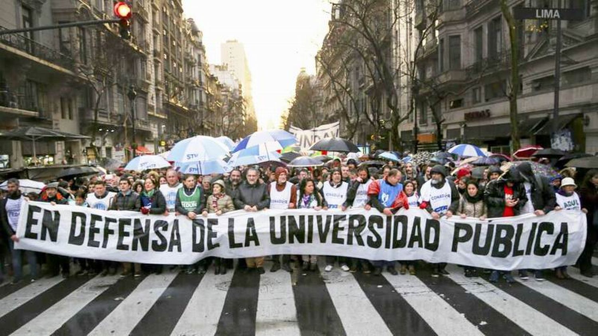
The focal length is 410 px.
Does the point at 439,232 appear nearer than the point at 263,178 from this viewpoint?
Yes

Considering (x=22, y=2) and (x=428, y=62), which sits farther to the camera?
(x=428, y=62)

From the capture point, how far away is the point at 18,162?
867 inches

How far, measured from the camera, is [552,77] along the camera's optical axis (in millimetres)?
20250

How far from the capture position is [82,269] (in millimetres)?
7508

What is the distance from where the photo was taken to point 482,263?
6.73 metres

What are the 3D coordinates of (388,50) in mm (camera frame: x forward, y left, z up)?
(41031, -8886, 11709)

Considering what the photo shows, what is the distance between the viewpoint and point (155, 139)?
49344mm

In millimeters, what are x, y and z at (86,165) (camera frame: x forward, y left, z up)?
(12828, 6631, 68)

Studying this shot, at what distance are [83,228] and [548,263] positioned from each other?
7.76m

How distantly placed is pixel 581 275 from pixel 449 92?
2233 centimetres

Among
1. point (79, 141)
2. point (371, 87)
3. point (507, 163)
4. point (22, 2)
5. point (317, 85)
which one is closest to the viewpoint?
point (507, 163)

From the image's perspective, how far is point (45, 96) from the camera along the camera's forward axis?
2594 cm

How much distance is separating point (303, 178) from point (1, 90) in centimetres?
1960

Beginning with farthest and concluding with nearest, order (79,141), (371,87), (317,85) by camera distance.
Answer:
1. (317,85)
2. (371,87)
3. (79,141)

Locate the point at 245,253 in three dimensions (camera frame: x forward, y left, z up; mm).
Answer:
(7160, 933, -1488)

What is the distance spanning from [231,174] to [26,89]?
21.6 m

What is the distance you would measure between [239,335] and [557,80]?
12.9 m

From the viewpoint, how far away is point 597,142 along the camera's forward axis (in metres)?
16.6

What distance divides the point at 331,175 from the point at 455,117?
2457cm

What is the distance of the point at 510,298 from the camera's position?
579 centimetres

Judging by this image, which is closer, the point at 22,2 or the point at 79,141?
the point at 22,2

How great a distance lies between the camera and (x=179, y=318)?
5.30 metres
